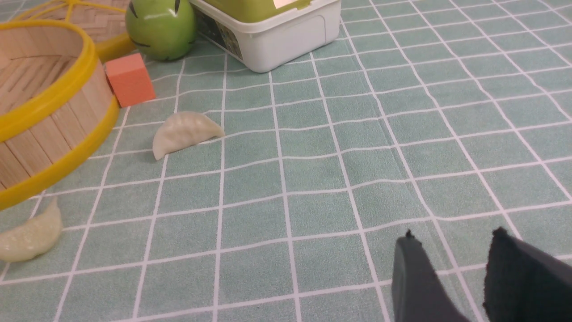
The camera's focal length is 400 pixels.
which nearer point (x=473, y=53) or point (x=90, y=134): Point (x=90, y=134).
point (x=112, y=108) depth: 15.1 inches.
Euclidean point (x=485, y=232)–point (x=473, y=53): 9.0 inches.
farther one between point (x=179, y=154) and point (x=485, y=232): Point (x=179, y=154).
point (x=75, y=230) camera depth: 11.6 inches.
